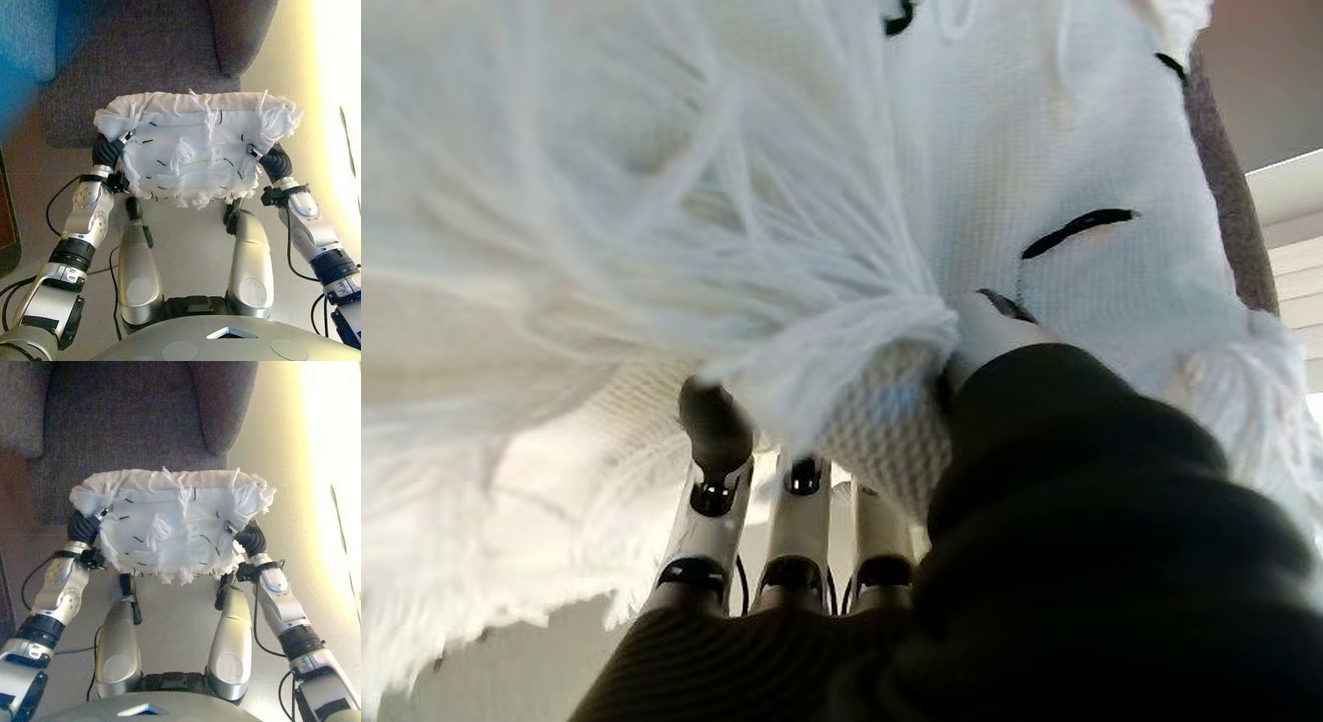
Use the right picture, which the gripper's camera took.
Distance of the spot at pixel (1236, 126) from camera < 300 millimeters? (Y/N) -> N
